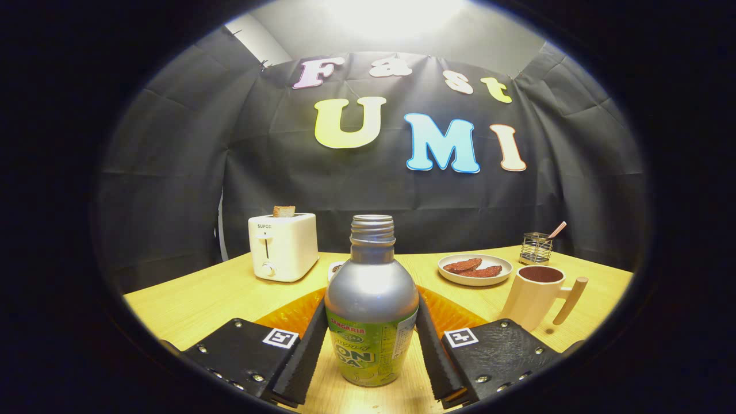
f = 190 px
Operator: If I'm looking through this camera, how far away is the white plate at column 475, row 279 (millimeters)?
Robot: Roughly 301 mm.
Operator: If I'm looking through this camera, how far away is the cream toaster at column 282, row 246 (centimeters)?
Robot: I'd say 34.6 cm.
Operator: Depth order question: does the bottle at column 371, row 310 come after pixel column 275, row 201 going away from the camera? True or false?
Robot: False.
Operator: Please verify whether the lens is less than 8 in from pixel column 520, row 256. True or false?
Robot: False.
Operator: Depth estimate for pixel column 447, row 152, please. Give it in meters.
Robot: Around 0.668 m.
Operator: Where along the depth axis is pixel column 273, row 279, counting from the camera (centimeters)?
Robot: I'd estimate 34.3 cm.
